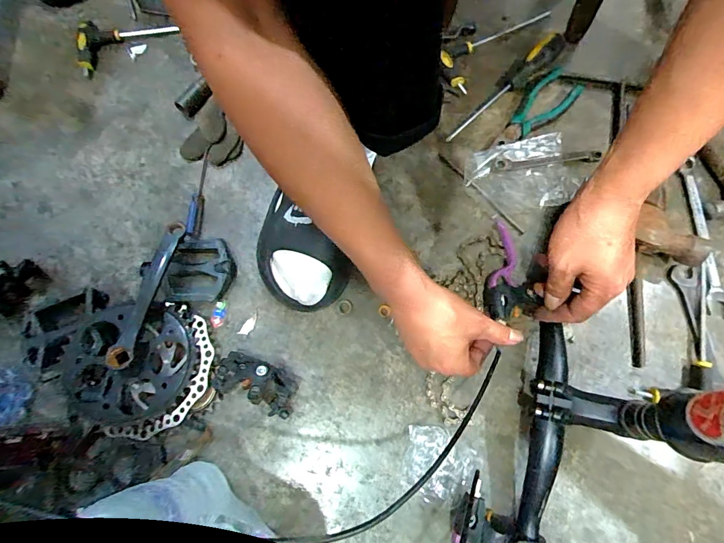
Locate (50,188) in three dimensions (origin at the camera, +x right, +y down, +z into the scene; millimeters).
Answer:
(-408, -109, 511)

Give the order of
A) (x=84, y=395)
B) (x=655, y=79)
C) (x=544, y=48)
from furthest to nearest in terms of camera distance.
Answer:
(x=544, y=48), (x=84, y=395), (x=655, y=79)

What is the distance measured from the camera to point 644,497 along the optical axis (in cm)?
41.7

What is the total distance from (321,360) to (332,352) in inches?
0.65

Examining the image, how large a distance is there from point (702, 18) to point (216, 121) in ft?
1.673

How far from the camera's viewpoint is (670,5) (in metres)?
0.590

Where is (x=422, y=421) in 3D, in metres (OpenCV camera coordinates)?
(0.068, 0.168, 0.439)

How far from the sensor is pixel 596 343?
463 millimetres

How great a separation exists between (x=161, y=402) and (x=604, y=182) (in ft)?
1.564

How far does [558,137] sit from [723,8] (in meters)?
0.304

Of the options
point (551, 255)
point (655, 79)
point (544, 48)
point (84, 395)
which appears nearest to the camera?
point (655, 79)

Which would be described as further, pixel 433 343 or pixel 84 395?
pixel 84 395

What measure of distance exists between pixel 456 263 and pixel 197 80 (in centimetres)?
43.9

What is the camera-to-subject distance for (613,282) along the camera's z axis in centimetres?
33.8

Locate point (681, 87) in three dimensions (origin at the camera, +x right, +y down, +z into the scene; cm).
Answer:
(21.3, -12.2, 26.0)

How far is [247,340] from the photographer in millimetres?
465

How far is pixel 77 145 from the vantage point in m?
0.527

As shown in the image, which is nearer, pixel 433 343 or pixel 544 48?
pixel 433 343

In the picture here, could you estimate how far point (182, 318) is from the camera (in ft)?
1.490

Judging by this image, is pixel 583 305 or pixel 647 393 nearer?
pixel 583 305

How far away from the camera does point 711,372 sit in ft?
1.433

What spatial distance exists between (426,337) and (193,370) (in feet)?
0.858

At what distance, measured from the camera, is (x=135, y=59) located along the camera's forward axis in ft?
1.892
